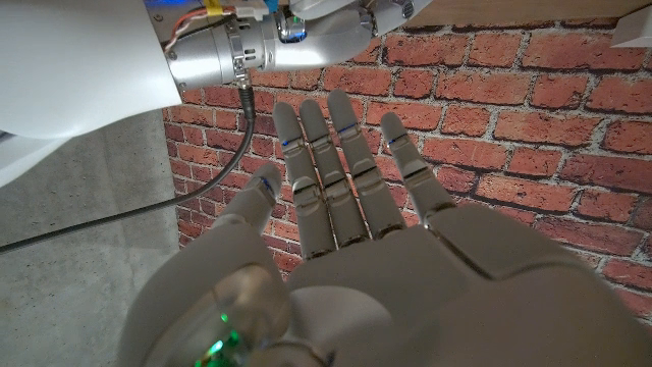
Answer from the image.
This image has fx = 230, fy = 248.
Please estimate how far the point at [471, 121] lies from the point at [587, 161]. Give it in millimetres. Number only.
238
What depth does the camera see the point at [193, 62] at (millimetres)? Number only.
165
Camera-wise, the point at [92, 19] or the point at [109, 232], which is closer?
point at [92, 19]
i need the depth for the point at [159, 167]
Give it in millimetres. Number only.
983
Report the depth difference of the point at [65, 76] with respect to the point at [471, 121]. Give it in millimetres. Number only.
-411
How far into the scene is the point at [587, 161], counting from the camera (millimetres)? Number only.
484
